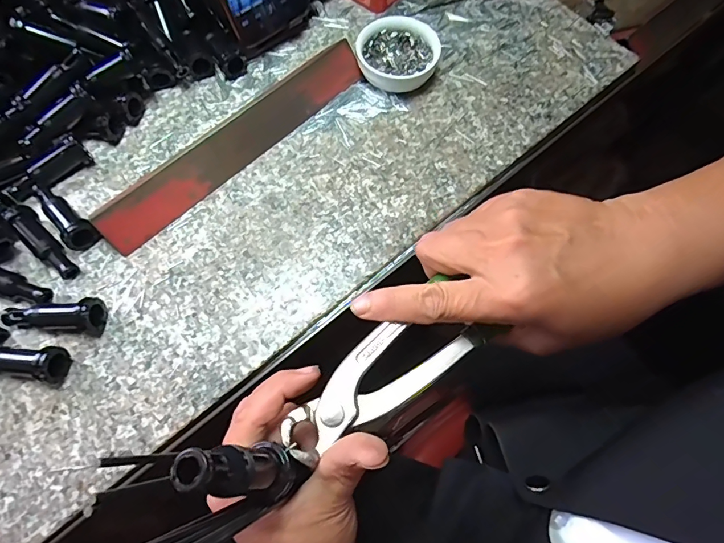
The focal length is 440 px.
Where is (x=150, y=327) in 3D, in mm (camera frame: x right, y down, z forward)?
(-153, 41, 320)

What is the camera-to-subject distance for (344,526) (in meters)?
0.209

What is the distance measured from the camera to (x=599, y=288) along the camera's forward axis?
20.0 centimetres

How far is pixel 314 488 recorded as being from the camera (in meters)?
0.203

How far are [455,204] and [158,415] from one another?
0.271 meters

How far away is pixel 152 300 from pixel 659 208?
323mm

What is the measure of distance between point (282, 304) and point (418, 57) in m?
0.256

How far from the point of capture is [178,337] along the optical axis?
0.318m

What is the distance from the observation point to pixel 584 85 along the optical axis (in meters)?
0.419

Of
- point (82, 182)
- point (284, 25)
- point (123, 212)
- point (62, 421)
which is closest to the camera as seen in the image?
point (62, 421)

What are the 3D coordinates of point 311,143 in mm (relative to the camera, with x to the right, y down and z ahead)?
(-44, -111, 387)

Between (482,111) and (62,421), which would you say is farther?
(482,111)

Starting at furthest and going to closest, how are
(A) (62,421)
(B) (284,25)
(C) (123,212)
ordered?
1. (B) (284,25)
2. (C) (123,212)
3. (A) (62,421)

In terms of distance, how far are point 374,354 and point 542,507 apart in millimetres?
123

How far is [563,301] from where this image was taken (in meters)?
0.196

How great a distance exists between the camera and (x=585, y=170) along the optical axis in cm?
81.3

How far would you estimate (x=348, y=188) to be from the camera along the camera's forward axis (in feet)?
1.212

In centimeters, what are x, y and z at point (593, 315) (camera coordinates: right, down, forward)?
(10.4, 2.0, 20.0)

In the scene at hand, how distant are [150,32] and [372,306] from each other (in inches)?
12.94

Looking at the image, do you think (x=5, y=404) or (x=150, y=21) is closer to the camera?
(x=5, y=404)

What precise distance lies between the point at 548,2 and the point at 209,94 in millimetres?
351

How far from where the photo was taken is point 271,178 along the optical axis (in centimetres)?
37.2

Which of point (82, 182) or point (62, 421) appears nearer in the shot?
point (62, 421)
